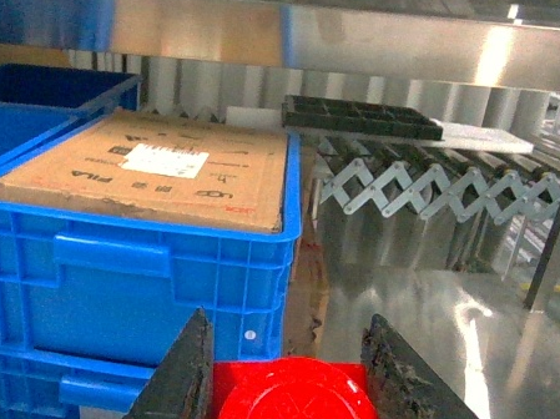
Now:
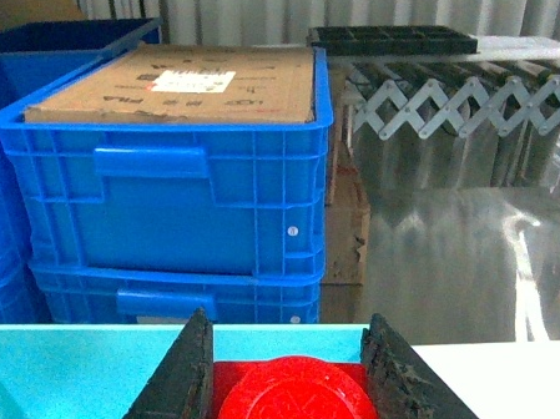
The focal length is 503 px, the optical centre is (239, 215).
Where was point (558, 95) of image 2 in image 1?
[513, 189]
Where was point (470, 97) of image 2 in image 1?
[433, 182]
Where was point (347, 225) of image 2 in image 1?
[305, 304]
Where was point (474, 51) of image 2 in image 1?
[439, 138]
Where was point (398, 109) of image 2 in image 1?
[364, 186]
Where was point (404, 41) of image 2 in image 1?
[375, 121]
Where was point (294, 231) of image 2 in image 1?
[252, 335]
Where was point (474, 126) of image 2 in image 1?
[435, 210]
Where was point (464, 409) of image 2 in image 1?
on the gripper
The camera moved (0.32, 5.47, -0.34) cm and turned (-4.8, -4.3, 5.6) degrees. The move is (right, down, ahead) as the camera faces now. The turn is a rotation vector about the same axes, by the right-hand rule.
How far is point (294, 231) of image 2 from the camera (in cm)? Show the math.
In image 1: (252, 335)
Lens distortion: small
Corrected for the turn = (252, 335) rotated by (4.8, 4.3, -5.6) degrees = (299, 288)
Shift in y = 288 - 231 = 57 px
Pixels from centre = 288 - 215 = 73 px
Depth = (focal length × move down - pixels from centre × move ahead) / shift = (503 × 5.47 - 73 × (-0.34)) / 57 = (2751.41 - (-24.82)) / 57 = 2776.23 / 57 = 48.7 cm
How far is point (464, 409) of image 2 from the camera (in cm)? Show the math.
In image 1: it moves with the camera, so can't triangulate
Depth ≈ 7.3 cm
